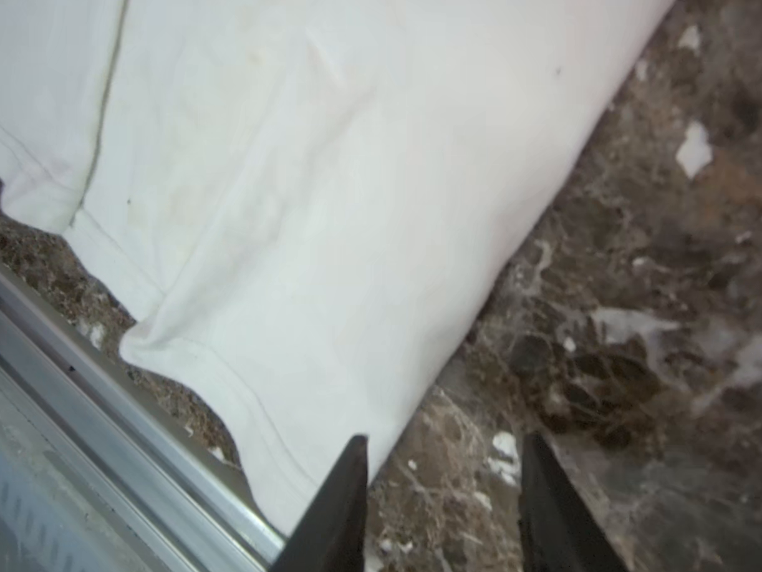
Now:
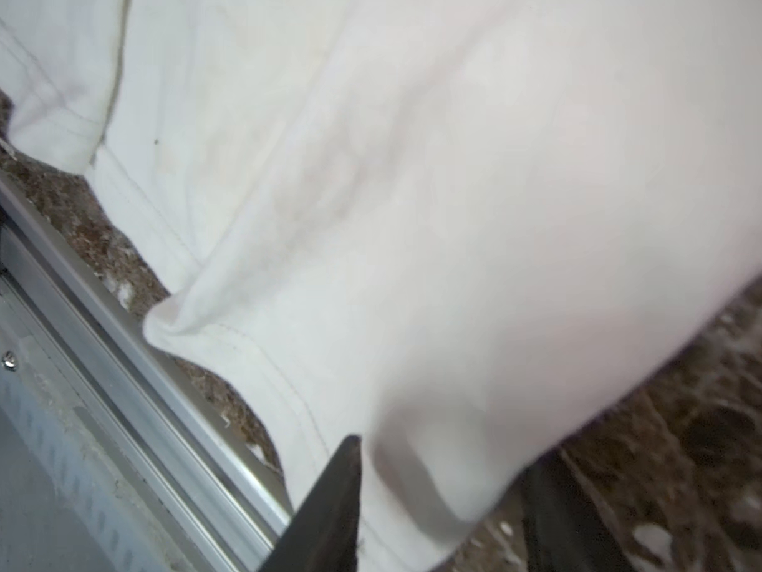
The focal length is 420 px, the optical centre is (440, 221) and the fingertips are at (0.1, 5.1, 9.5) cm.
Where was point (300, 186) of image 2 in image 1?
[242, 219]
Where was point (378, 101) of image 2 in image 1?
[292, 158]
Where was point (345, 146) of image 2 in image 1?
[272, 189]
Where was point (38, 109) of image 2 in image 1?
[27, 183]
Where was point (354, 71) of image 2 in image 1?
[274, 141]
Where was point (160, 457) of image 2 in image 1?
[128, 483]
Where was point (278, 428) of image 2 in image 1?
[234, 421]
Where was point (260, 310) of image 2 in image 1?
[216, 320]
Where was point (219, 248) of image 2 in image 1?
[180, 276]
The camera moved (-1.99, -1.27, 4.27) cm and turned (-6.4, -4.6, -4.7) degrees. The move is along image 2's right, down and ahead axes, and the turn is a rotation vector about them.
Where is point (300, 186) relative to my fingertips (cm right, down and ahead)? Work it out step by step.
Same point in image 1: (242, 219)
Lens distortion: small
Without the rotation = (242, 219) rotated by (6.4, 4.6, 4.7) degrees = (283, 158)
Shift in y = 158 − 186 = -28 px
Pixels from centre = 158 − 221 = -63 px
Depth = (focal length × move down − pixels from centre × move ahead) / shift = (420 × (-1.27) − (-63) × 4.27) / (-28) = (-533.4 − (-269.01)) / (-28) = -264.39 / (-28) = 9.4 cm
Right of the camera = (x − centre x) × depth / focal length = (300 − 440) × 9.4 / 420 = -3.1 cm
Down from the camera = (y − centre y) × depth / focal length = (186 − 221) × 9.4 / 420 = -0.8 cm
From the fingertips = (right, down, depth) − fingertips = (-3.1, -0.8, 9.4) − (0.1, 5.1, 9.5) = (-3.2, -5.9, -0.1) cm
Would closing now pinch that exact spot? no
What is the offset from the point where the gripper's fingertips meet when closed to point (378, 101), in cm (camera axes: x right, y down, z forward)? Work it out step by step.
Same point in image 1: (292, 158)
Lens distortion: small
Without the rotation = (292, 158) rotated by (6.4, 4.6, 4.7) degrees = (333, 101)
Shift in x = 333 − 378 = -45 px
Pixels from centre = 333 − 440 = -107 px
Depth = (focal length × move right − pixels from centre × move ahead) / shift = (420 × (-1.99) − (-107) × 4.27) / (-45) = (-835.8 − (-456.89)) / (-45) = -378.91 / (-45) = 8.4 cm
Right of the camera ≈ -1.3 cm
Down from the camera ≈ -2.2 cm
From the fingertips = (right, down, depth) − fingertips = (-1.3, -2.2, 8.4) − (0.1, 5.1, 9.5) = (-1.4, -7.3, -1.1) cm
Would closing now pinch that exact spot? no
